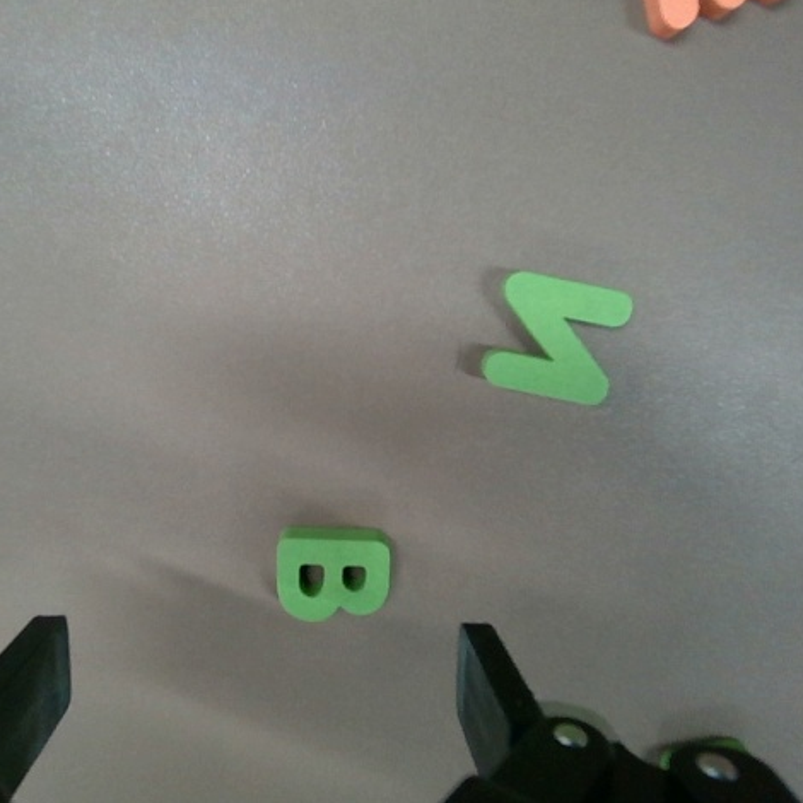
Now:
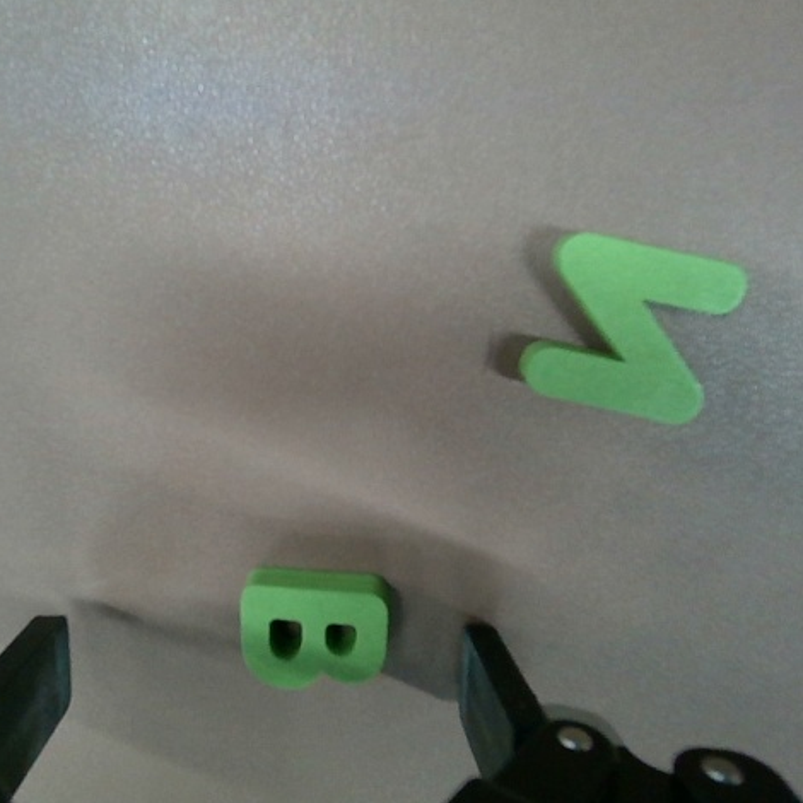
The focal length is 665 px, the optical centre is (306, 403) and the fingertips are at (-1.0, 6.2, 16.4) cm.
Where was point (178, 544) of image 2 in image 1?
[222, 512]
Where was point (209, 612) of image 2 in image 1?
[249, 564]
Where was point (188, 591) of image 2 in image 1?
[233, 548]
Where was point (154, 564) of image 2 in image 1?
[205, 527]
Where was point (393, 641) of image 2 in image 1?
[394, 581]
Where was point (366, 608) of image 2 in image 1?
[374, 552]
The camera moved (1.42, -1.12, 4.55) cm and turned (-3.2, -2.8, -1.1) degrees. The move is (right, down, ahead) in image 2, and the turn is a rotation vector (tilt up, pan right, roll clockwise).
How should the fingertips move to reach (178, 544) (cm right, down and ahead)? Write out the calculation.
Same point in image 1: (222, 512)
Lens distortion: small
With the camera's turn undone = (222, 512) rotated by (3.2, 2.8, 1.1) degrees = (254, 472)
Shift in x = 254 - 178 = 76 px
Pixels from centre = 254 - 306 = -52 px
Depth = (focal length * move right - pixels from centre * move ahead) / shift = (665 * 1.42 - (-52) * 4.55) / 76 = (944.3 - (-236.6)) / 76 = 1180.9 / 76 = 15.5 cm
Right of the camera = (x - centre x) * depth / focal length = (178 - 306) * 15.5 / 665 = -3.0 cm
Down from the camera = (y - centre y) * depth / focal length = (544 - 403) * 15.5 / 665 = 3.3 cm
From the fingertips = (right, down, depth) - fingertips = (-3.0, 3.3, 15.5) - (-1.0, 6.2, 16.4) = (-2.0, -2.9, -0.9) cm
Would closing now pinch that exact spot? no
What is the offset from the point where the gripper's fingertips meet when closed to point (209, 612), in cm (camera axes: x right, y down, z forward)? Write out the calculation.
Same point in image 1: (249, 564)
Lens distortion: small
With the camera's turn undone = (249, 564) rotated by (3.2, 2.8, 1.1) degrees = (279, 524)
Shift in y = 524 - 612 = -88 px
Pixels from centre = 524 - 403 = 121 px
Depth = (focal length * move down - pixels from centre * move ahead) / shift = (665 * (-1.12) - 121 * 4.55) / (-88) = (-744.8 - 550.55) / (-88) = -1295.35 / (-88) = 14.7 cm
Right of the camera = (x - centre x) * depth / focal length = (209 - 306) * 14.7 / 665 = -2.1 cm
Down from the camera = (y - centre y) * depth / focal length = (612 - 403) * 14.7 / 665 = 4.6 cm
From the fingertips = (right, down, depth) - fingertips = (-2.1, 4.6, 14.7) - (-1.0, 6.2, 16.4) = (-1.1, -1.6, -1.7) cm
Would closing now pinch that exact spot? maybe
